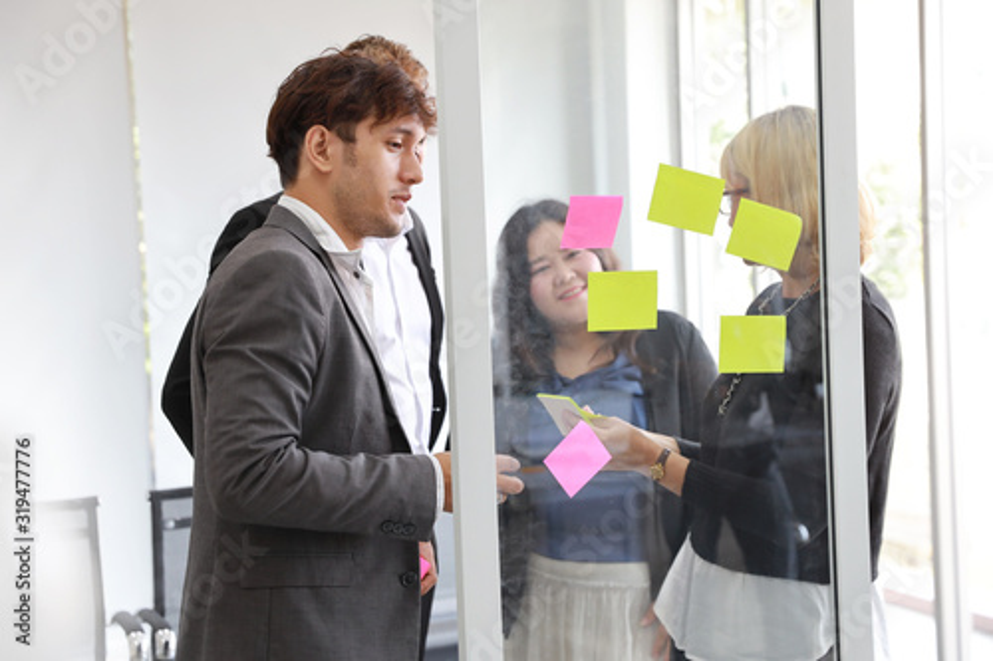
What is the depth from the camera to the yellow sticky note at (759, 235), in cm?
143.3
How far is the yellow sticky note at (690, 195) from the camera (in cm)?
137.7
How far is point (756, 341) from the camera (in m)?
1.433
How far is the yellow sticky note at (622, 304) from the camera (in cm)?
134.9
